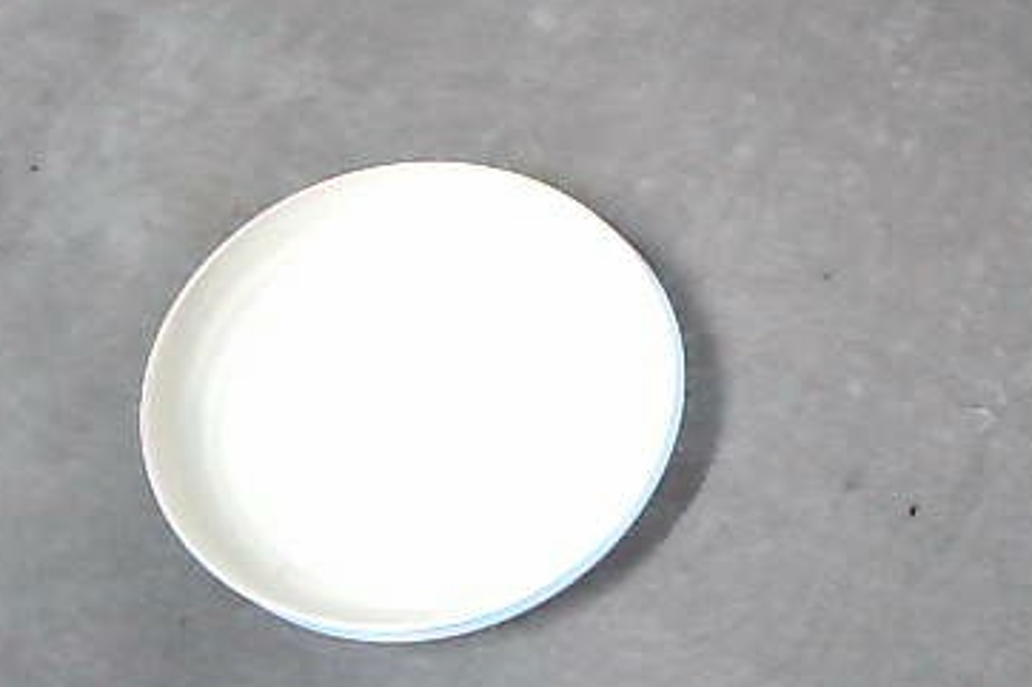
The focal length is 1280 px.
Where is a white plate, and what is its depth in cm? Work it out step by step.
Position in the image: (414, 391)
Endpoints: (228, 583), (595, 216)
Size in the image = √((595 − 228)² + (583 − 216)²) = 519 px
True size ≈ 19.8 cm
Distance = focal length × true size / size in the image = 1280 × 19.8 / 519 = 48.8 cm
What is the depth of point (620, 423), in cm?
48.6
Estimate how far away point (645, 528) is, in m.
0.478
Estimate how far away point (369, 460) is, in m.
0.494
